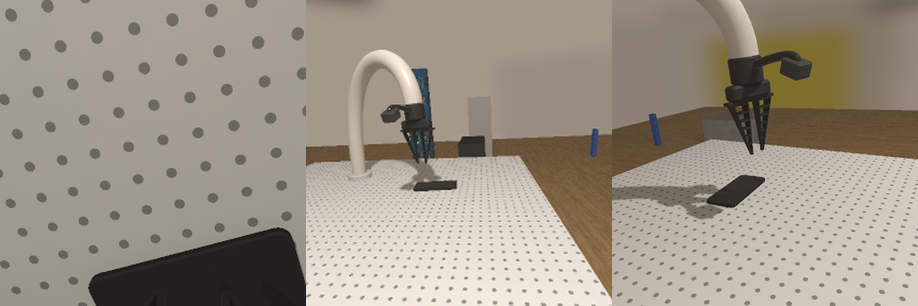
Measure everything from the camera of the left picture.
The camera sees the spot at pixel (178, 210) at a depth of 0.270 m.
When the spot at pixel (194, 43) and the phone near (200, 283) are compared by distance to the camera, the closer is the spot at pixel (194, 43).
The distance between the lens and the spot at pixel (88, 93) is 0.254 m.
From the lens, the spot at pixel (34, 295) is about 0.309 m away.
